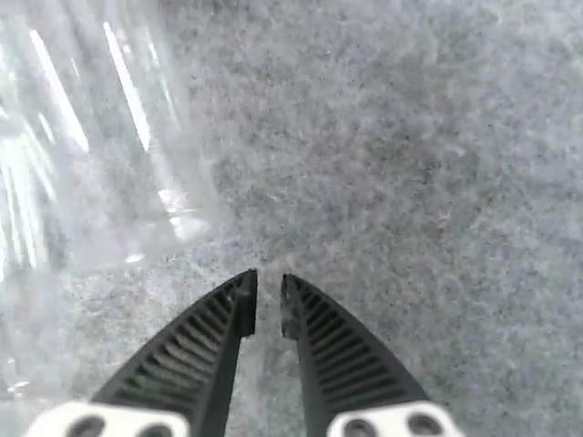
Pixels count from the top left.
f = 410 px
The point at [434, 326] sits 14.5 centimeters from the camera.
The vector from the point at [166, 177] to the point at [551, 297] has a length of 14.5 centimeters.
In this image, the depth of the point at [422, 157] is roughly 14.9 centimeters.
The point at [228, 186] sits 15.0 centimeters from the camera.
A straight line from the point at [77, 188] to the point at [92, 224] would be 1.5 centimeters long.
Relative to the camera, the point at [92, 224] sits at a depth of 15.2 centimeters.
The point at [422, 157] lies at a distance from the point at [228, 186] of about 7.1 centimeters.
